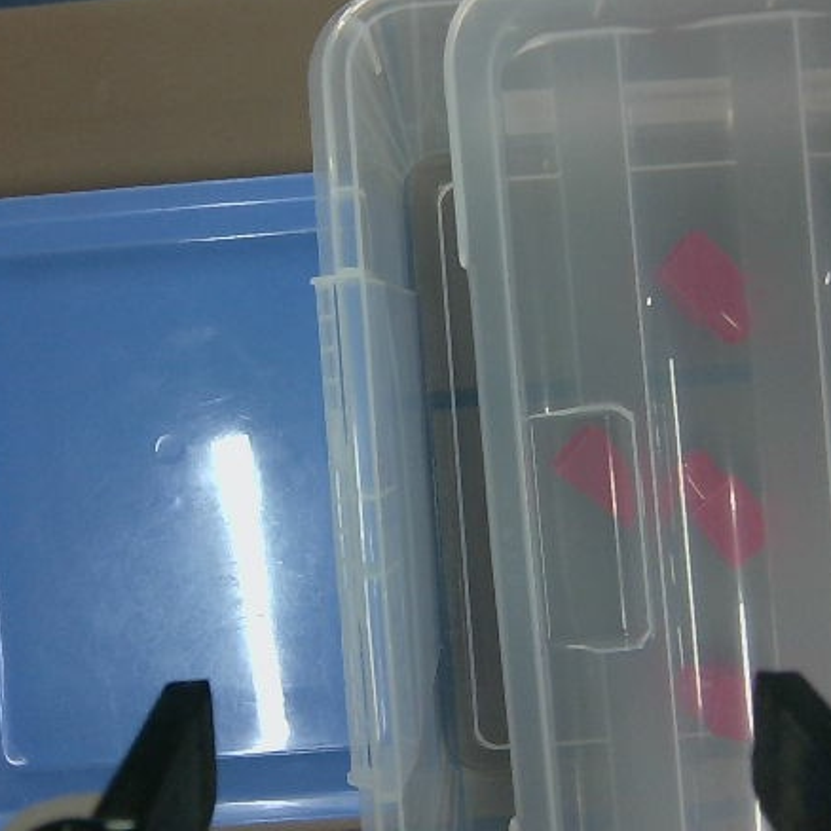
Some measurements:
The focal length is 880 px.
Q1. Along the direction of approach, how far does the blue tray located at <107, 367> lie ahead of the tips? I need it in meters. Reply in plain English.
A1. The approach depth from the fingertips to the blue tray located at <107, 367> is about 0.324 m.

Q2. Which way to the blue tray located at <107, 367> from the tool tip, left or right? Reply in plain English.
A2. To bring the tool in line with the blue tray located at <107, 367>, nudge it left.

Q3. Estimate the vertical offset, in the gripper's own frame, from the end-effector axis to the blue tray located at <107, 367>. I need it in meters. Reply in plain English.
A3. For the arm to point straight at the blue tray located at <107, 367>, its up/down shift in the gripper's frame is 0.030 m up.

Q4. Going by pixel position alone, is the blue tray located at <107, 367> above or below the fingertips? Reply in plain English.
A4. The blue tray located at <107, 367> appears above the fingertips in the picture.

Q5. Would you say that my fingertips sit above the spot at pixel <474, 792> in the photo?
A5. Yes.

